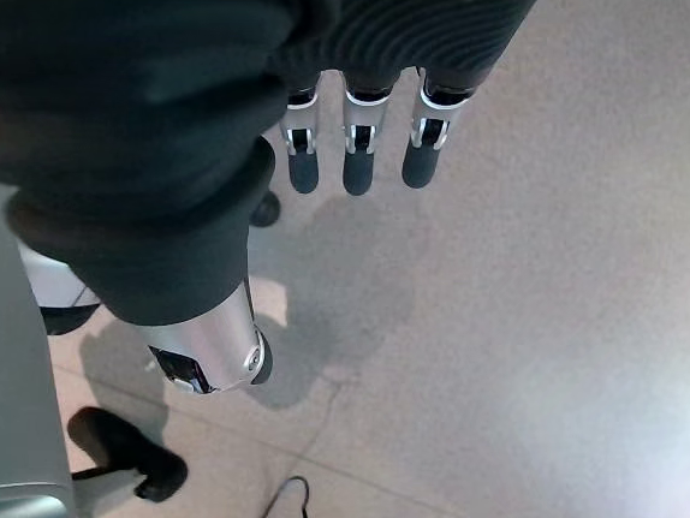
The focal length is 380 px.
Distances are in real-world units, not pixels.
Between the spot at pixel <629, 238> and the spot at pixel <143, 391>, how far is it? Roughly 0.729 metres.
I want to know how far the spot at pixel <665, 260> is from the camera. The depth is 0.560 metres.
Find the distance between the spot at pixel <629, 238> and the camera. Depth: 0.555 metres.
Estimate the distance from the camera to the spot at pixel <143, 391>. Around 0.549 metres.
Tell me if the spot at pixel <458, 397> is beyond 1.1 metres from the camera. no
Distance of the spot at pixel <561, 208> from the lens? 0.546 metres, roughly.
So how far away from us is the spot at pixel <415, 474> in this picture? It's roughly 0.574 metres from the lens.
